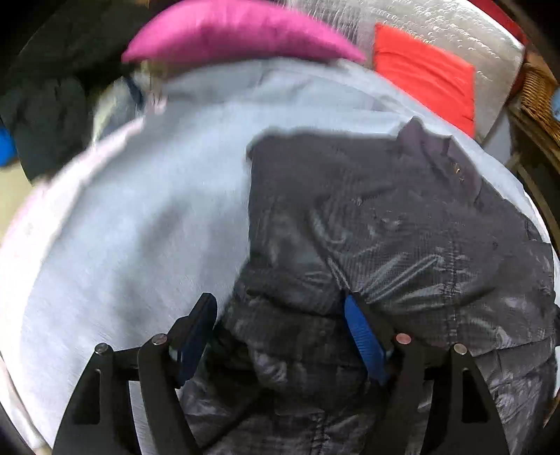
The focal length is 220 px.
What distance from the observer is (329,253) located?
10.9 centimetres

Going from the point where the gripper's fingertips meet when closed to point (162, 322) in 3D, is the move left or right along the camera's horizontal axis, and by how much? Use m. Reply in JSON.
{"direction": "left", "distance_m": 0.076}

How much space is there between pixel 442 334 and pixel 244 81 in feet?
1.403

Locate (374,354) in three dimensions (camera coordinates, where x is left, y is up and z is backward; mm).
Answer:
(-35, -42, -65)

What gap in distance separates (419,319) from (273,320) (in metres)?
0.078

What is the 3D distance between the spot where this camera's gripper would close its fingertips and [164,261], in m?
0.087

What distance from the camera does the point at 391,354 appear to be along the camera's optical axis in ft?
0.199

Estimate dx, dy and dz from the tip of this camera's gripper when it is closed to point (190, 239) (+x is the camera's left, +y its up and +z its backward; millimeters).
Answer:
(67, 35, -24)

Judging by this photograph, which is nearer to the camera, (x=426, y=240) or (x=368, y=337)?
(x=368, y=337)

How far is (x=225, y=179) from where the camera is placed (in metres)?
0.192

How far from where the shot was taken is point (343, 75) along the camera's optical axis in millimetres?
305

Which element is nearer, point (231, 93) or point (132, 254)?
point (132, 254)

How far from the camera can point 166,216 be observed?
6.47 inches

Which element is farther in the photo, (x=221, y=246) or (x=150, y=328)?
(x=221, y=246)

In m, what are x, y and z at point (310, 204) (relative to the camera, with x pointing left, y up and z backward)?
(-0.019, 0.021, -0.127)

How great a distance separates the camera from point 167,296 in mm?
129

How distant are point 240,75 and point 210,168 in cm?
24.3

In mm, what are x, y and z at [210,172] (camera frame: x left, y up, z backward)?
(67, 67, -197)

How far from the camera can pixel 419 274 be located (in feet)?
0.355

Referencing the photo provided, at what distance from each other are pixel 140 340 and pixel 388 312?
149 millimetres

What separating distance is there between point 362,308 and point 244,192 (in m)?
0.138

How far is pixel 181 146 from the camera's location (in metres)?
0.226

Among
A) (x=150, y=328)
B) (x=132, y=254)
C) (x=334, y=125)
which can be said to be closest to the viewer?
(x=150, y=328)

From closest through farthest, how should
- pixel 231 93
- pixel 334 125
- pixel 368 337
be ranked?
pixel 368 337 → pixel 334 125 → pixel 231 93

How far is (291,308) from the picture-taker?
0.096 metres

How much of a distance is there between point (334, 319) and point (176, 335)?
0.070m

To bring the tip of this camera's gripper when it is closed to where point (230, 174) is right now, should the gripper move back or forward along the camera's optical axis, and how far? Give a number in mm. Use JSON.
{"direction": "forward", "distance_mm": 65}
